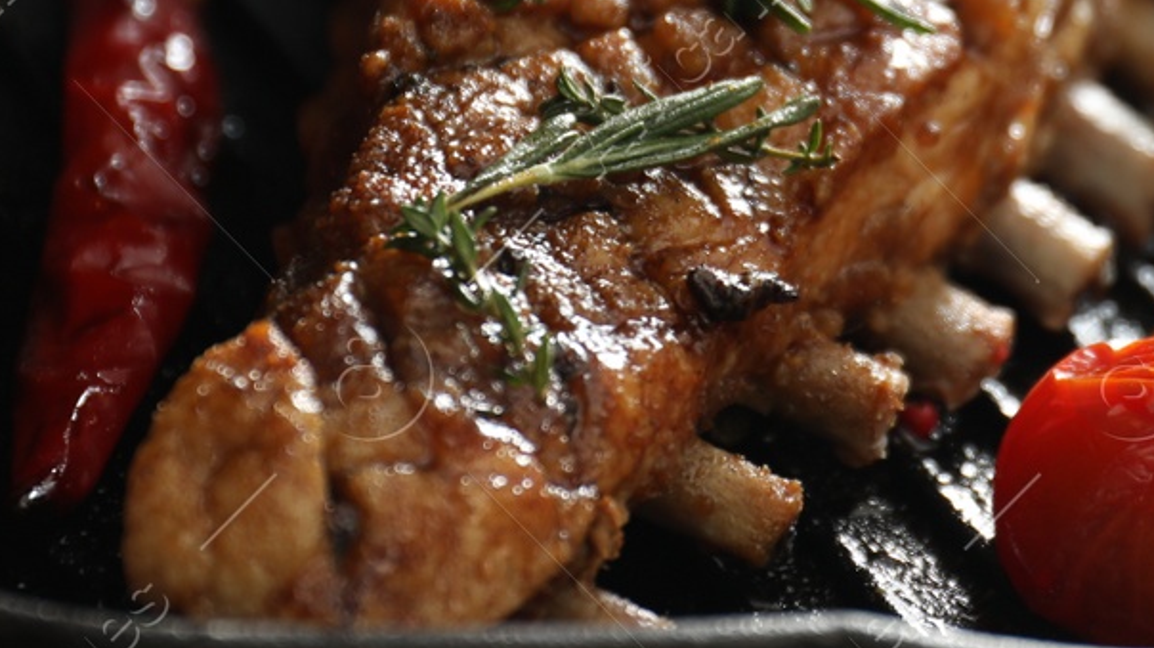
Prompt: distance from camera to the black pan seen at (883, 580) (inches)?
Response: Around 17.3 inches.

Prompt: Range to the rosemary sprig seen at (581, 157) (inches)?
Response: Around 16.9 inches.

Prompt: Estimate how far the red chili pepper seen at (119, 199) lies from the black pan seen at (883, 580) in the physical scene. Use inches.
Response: Around 4.3 inches.

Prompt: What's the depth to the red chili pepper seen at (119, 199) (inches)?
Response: Around 18.7 inches.

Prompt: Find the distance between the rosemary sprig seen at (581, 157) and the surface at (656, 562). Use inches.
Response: Around 1.9 inches.

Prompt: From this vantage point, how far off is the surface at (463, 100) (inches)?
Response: Around 17.4 inches.

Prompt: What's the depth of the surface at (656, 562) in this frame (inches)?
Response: Around 17.2 inches.

